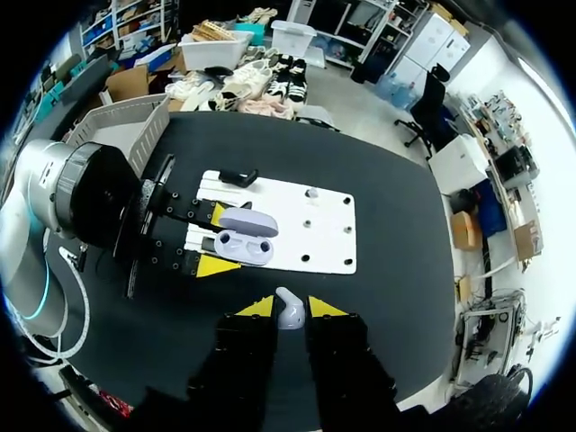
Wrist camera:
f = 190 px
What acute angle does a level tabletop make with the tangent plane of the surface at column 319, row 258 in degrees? 1 degree
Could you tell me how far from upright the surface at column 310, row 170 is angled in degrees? 90 degrees
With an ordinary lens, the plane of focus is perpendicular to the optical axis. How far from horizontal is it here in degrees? 24 degrees
